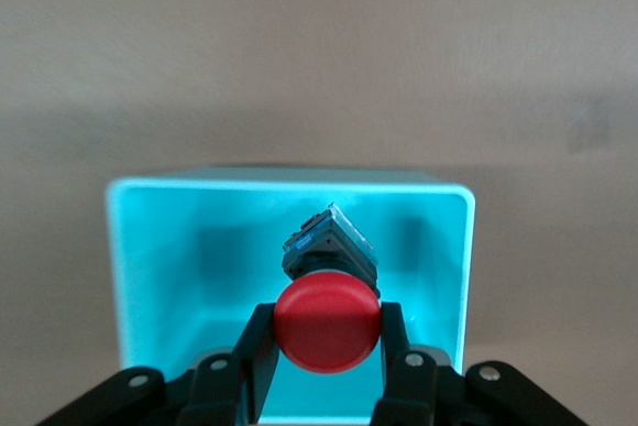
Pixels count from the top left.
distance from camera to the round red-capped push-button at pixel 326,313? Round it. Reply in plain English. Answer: About 14 cm from the camera.
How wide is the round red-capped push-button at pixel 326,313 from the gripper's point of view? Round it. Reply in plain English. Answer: Roughly 4 cm.
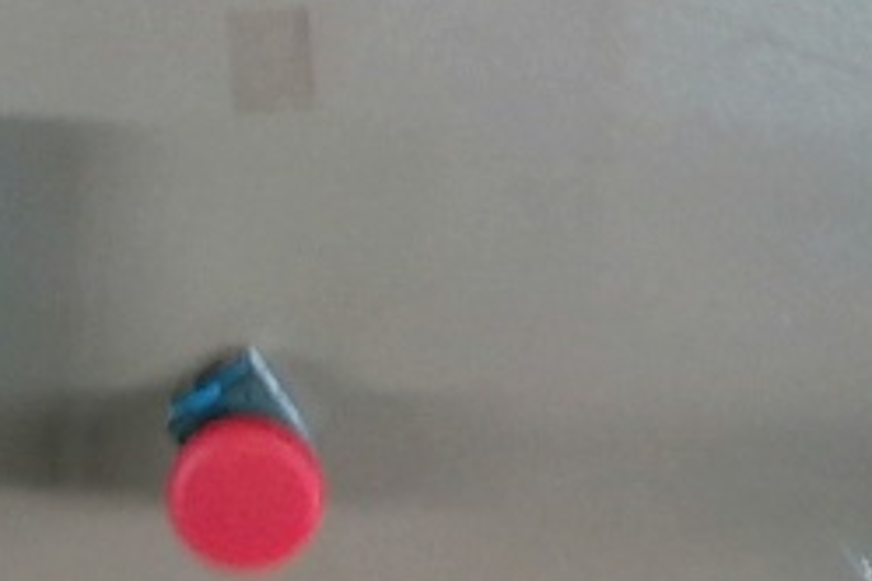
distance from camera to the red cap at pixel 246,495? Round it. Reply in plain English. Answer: About 32 cm from the camera.
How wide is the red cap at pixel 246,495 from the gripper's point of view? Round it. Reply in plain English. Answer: Roughly 4 cm.
